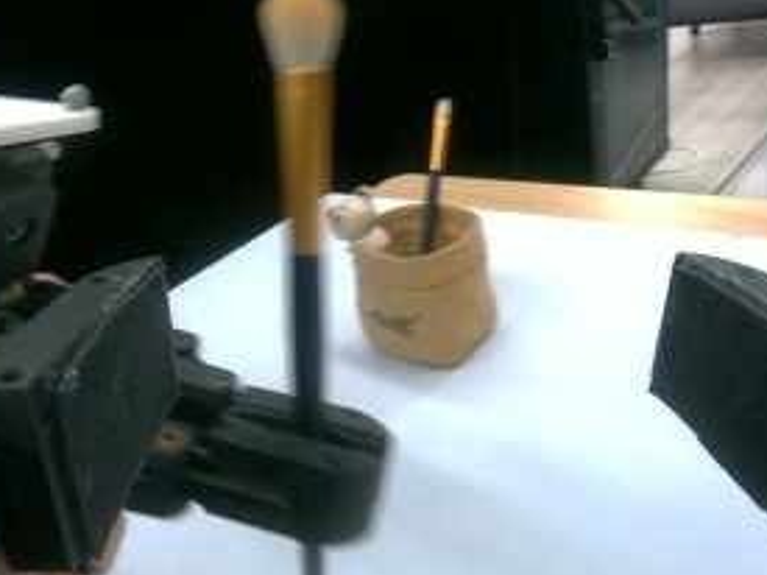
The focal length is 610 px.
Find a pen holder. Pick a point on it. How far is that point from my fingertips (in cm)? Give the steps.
Where the fingertips would meet: at (420, 342), depth ≈ 11.2 cm
Pen holder: at (425, 294), depth ≈ 33.1 cm
Forward = object depth - fingertip depth = 33.1 - 11.2 = 21.9 cm
Right of the fingertips ≈ 2.0 cm
Down from the fingertips ≈ -1.3 cm
Straight-line distance = √(forward² + right² + down²) = √(21.9² + 2.0² + (-1.3)²) = 22.0 cm
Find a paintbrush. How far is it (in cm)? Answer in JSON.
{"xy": [442, 121], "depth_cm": 36.5}
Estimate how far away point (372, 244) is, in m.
0.341
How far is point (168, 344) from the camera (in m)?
0.100
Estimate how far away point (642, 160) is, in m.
1.939
